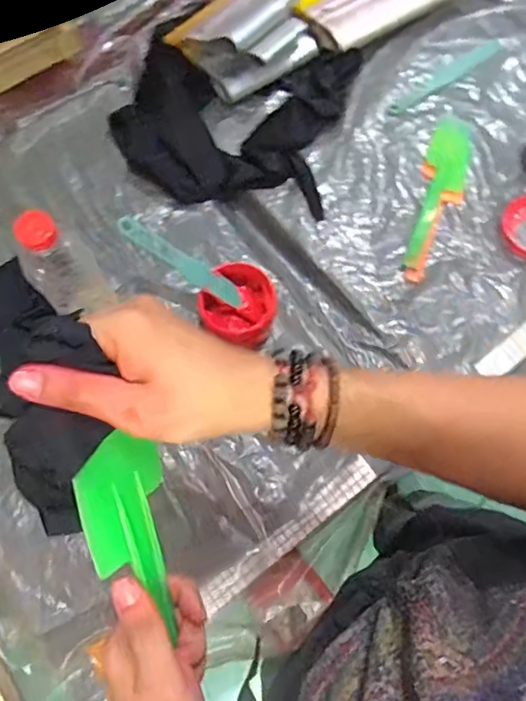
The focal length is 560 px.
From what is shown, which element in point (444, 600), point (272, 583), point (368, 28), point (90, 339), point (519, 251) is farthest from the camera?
point (368, 28)

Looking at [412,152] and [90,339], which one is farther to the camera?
[412,152]

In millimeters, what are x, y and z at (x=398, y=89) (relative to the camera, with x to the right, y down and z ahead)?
(195, -376, 811)

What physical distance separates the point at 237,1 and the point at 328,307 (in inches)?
18.66

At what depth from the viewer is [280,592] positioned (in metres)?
0.603

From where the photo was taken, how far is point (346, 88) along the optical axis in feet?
2.601

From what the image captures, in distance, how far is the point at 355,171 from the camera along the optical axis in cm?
76.8

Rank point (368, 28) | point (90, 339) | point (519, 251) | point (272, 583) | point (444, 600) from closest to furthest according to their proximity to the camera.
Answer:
point (90, 339) → point (444, 600) → point (272, 583) → point (519, 251) → point (368, 28)

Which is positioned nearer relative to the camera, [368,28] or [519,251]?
[519,251]

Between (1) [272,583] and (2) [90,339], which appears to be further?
(1) [272,583]

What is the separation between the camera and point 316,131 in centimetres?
79.9

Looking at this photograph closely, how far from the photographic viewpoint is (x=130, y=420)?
0.938ft

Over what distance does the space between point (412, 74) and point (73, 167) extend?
503 millimetres

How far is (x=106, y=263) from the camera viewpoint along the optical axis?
2.357 ft

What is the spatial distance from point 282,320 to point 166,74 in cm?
38.6

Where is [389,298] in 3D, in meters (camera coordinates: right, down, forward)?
(0.160, -0.065, 0.708)

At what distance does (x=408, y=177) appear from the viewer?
2.514ft

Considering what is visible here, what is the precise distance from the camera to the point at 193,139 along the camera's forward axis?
0.757 metres

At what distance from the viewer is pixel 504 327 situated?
2.291ft

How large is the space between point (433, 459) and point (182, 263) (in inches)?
15.03

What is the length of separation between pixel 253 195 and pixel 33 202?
0.290 metres

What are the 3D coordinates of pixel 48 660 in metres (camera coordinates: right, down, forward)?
(-0.223, 0.323, 0.585)

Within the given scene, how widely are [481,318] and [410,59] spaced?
41.7 centimetres
